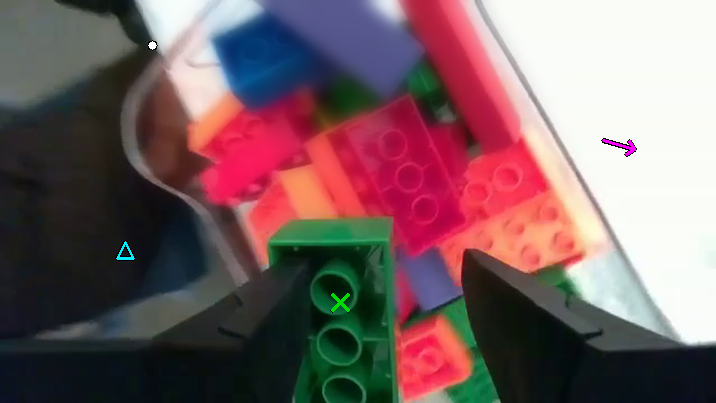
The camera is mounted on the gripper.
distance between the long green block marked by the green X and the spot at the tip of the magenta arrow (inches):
7.7
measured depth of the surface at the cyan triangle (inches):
24.9
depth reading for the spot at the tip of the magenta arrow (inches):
7.8
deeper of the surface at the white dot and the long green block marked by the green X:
surface at the white dot
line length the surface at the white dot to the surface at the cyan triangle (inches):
18.3
